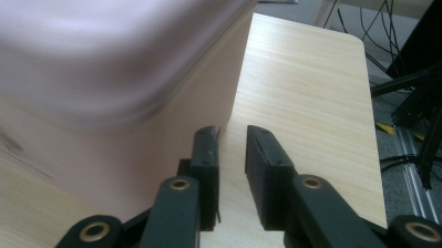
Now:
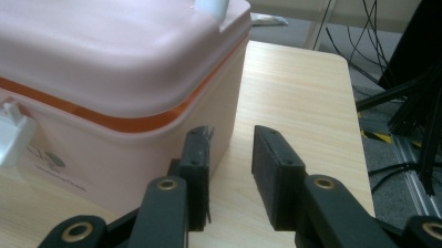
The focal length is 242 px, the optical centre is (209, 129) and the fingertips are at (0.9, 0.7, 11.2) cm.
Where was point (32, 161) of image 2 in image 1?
out of view
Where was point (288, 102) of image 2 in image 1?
[297, 85]
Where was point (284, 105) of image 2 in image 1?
[291, 89]
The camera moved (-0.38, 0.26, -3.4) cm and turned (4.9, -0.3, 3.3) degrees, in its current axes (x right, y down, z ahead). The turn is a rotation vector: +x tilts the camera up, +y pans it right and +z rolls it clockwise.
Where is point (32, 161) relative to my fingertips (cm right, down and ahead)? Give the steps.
In image 1: out of view, so can't triangulate
Depth by eye ≈ 20.5 cm
Right of the camera = (x − centre x) × depth / focal length = (32 − 209) × 20.5 / 242 = -15.0 cm
Down from the camera = (y − centre y) × depth / focal length = (161 − 129) × 20.5 / 242 = 2.7 cm
From the fingertips = (right, down, depth) − fingertips = (-15.0, 2.7, 20.5) − (0.9, 0.7, 11.2) = (-15.9, 2.0, 9.3) cm
Between the fingers? no
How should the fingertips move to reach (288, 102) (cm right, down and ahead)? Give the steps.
In image 1: (297, 85)
Lens distortion: small
Without the rotation = (297, 85) rotated by (-4.9, 0.3, -3.3) degrees = (295, 101)
Shift in x = 295 − 288 = 7 px, too small to triangulate
Depth by eye ≈ 33.9 cm
Right of the camera = (x − centre x) × depth / focal length = (288 − 209) × 33.9 / 242 = 11.1 cm
Down from the camera = (y − centre y) × depth / focal length = (102 − 129) × 33.9 / 242 = -3.8 cm
From the fingertips = (right, down, depth) − fingertips = (11.1, -3.8, 33.9) − (0.9, 0.7, 11.2) = (10.2, -4.5, 22.7) cm
Between the fingers? no
